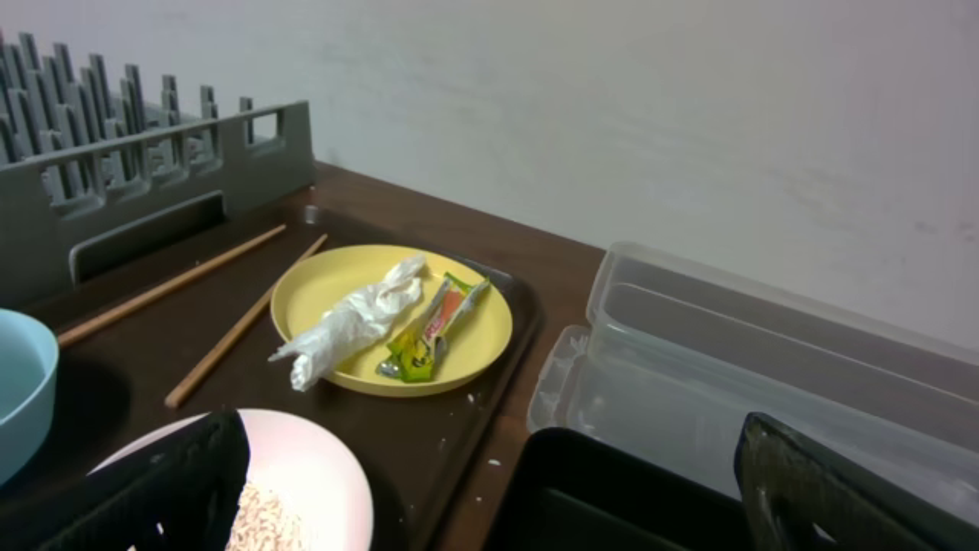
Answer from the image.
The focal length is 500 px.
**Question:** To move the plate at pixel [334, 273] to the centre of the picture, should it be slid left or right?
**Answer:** Right.

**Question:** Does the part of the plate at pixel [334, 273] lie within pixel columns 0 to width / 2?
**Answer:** Yes.

